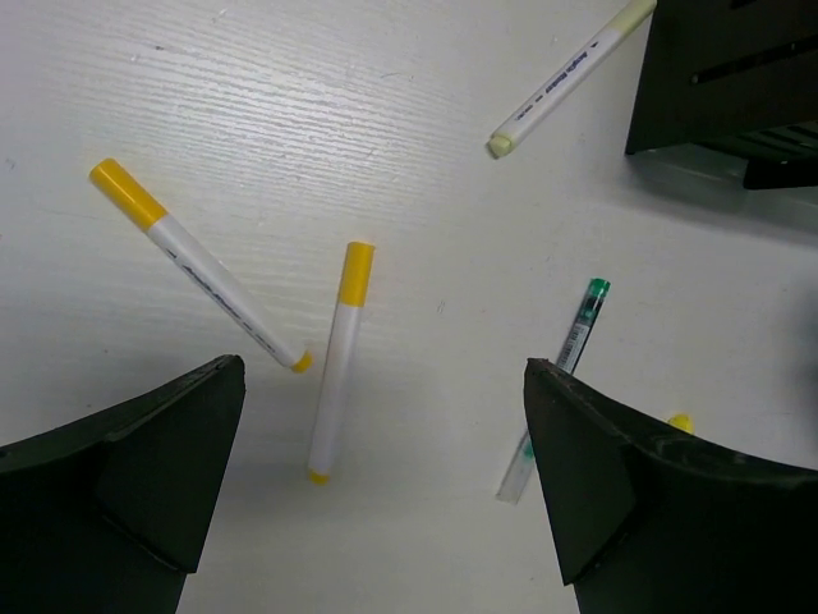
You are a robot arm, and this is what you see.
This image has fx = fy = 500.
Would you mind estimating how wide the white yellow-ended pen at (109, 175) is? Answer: roughly 0.5 in
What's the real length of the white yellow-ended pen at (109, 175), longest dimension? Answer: roughly 4.9 in
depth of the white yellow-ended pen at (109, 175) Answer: roughly 7.9 in
